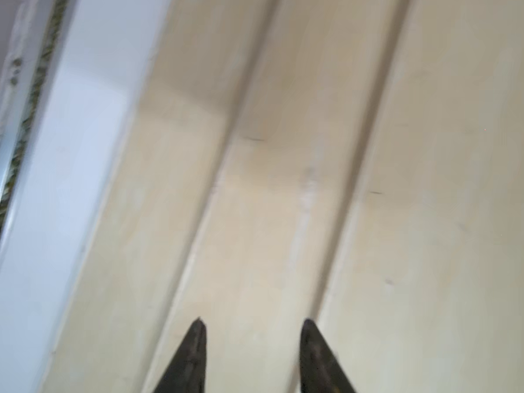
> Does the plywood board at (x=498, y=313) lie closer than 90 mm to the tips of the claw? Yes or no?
No
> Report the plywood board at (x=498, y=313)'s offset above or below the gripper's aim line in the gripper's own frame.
58 mm down
